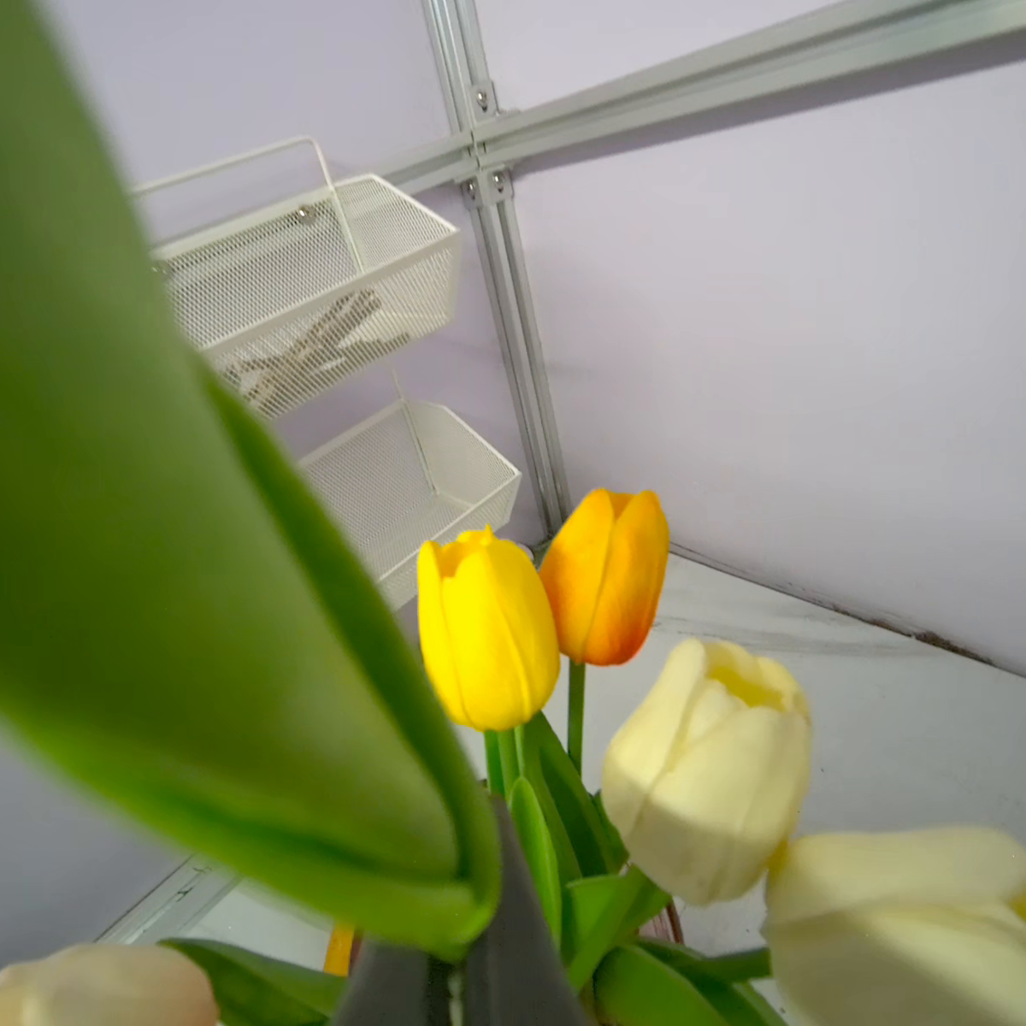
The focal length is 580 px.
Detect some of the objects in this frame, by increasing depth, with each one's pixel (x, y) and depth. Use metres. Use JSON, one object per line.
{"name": "yellow tulip", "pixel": [703, 784], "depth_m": 0.106}
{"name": "yellow tulip", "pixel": [491, 653], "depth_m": 0.133}
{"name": "yellow tulip", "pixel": [603, 574], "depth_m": 0.141}
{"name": "white mesh basket", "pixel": [444, 232], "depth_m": 0.361}
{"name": "white mesh basket", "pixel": [409, 474], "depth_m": 0.545}

